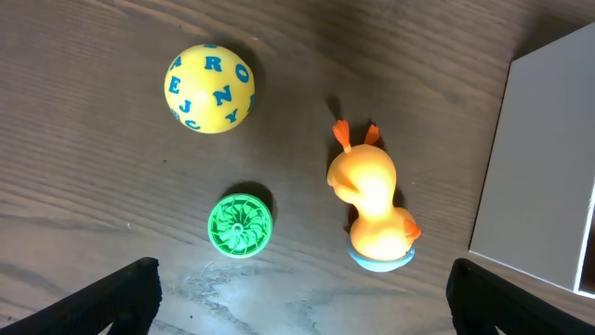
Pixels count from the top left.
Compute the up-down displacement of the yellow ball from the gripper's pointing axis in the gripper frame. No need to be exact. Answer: 4 cm up
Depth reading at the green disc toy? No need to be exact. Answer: 24 cm
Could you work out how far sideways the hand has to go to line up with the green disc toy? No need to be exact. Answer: 5 cm to the left
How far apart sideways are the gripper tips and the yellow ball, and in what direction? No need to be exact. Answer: 6 cm to the left
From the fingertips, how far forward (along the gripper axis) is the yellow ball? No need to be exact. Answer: 14 cm
